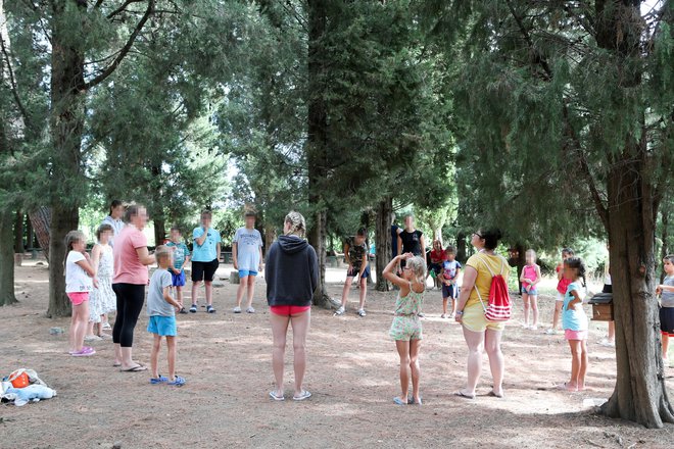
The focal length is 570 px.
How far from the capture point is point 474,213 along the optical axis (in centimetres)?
1516

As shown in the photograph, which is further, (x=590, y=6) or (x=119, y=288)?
(x=119, y=288)

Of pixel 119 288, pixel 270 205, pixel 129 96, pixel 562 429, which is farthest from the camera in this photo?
pixel 270 205

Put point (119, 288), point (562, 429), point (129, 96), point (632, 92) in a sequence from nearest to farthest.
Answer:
point (632, 92) → point (562, 429) → point (119, 288) → point (129, 96)

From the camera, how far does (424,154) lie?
41.6 feet

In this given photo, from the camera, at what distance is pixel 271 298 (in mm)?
5312

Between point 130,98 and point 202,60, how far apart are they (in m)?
1.45

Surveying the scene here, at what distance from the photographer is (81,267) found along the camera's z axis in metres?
7.16

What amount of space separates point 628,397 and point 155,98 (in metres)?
8.31

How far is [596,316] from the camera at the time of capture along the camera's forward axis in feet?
18.5

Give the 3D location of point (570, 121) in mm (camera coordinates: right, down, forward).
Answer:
(1845, -811, 4496)

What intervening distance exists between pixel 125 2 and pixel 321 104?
404 cm

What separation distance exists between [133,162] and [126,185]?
0.44 metres

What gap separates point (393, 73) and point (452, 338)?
200 inches

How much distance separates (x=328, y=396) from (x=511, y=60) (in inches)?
144

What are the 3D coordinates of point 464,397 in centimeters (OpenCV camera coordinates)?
(129, 175, 576)

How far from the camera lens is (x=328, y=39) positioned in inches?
433

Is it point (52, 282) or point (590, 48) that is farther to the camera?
point (52, 282)

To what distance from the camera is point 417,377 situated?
5.39 meters

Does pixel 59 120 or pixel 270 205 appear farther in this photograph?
pixel 270 205

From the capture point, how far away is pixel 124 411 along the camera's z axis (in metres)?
4.96

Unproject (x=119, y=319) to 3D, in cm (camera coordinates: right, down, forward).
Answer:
(-244, 108, 641)

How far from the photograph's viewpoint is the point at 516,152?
4.75 metres
